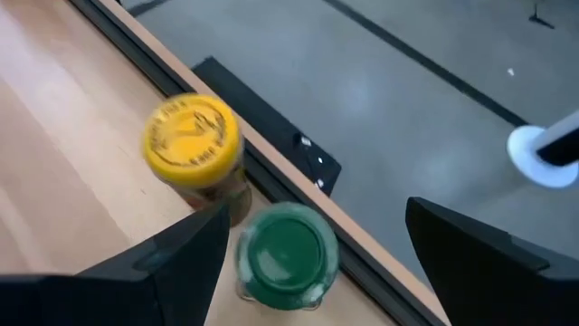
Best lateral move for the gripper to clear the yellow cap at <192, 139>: right.
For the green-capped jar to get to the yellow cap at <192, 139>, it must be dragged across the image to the left.
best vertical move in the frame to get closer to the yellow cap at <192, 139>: up
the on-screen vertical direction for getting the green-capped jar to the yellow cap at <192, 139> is up
